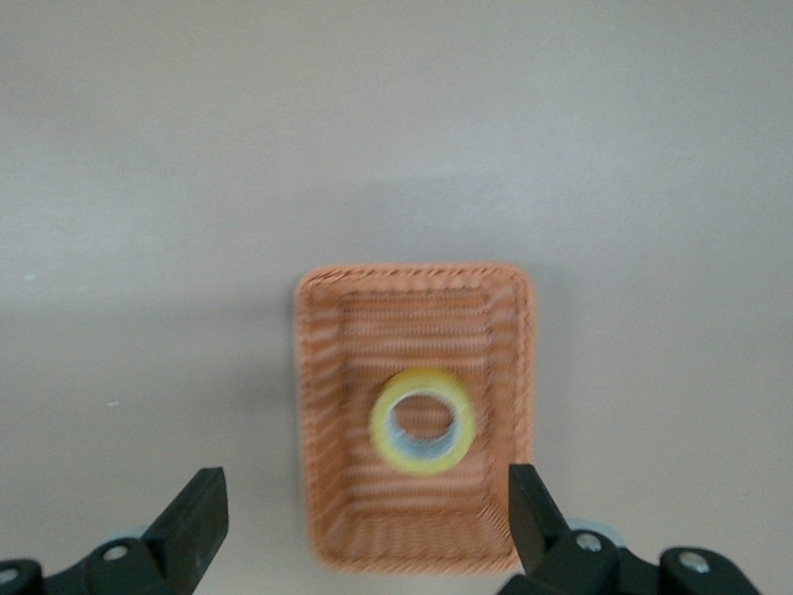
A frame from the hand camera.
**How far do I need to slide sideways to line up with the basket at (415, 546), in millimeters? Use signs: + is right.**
33

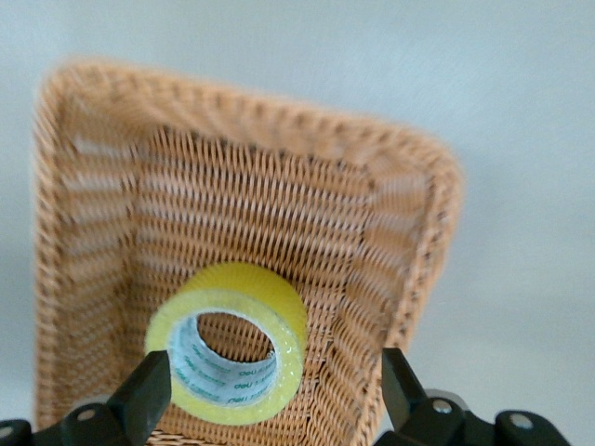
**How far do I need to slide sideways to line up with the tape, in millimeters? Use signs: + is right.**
-48

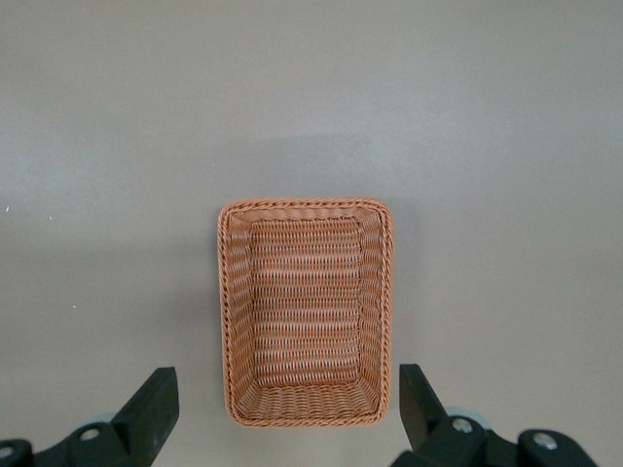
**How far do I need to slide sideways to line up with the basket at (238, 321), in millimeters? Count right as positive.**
-99

